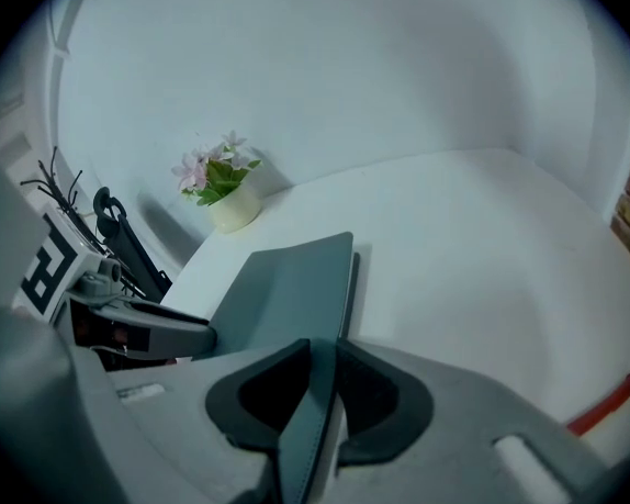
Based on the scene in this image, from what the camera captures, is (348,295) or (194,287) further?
(194,287)

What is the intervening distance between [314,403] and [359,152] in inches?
17.01

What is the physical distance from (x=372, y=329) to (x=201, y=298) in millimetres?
263

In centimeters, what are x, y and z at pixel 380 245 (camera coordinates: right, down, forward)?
(7.0, -0.7, 17.0)

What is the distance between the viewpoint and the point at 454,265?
11.8 centimetres

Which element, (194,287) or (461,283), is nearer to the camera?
(461,283)

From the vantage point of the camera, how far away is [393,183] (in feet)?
0.822

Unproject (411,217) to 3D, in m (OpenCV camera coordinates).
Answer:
(0.114, -0.041, 0.179)

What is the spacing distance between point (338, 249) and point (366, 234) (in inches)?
2.10

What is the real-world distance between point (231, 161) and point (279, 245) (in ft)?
0.743

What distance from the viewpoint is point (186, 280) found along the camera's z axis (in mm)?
313

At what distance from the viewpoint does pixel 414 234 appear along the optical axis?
0.528ft

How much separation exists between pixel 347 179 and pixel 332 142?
0.338 feet

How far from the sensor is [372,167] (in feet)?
1.098

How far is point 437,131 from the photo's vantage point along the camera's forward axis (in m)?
0.260

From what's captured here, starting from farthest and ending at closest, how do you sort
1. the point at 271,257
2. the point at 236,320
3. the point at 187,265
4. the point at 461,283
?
the point at 187,265
the point at 271,257
the point at 236,320
the point at 461,283

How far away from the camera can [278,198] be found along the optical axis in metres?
0.413

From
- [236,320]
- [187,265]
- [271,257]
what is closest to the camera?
[236,320]

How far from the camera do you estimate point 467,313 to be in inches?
3.53

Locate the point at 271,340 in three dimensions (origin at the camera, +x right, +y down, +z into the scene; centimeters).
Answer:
(-3.7, 7.5, 12.8)

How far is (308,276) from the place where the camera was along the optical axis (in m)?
0.152

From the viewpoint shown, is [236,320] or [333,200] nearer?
[236,320]

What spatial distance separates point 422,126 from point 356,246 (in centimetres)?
32.6
